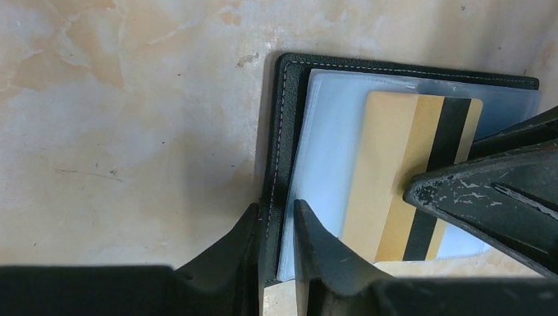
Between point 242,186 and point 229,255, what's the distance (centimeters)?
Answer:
About 6.0 centimetres.
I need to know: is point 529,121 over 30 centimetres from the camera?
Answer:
No.
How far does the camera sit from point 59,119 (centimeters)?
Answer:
About 11.1 centimetres.
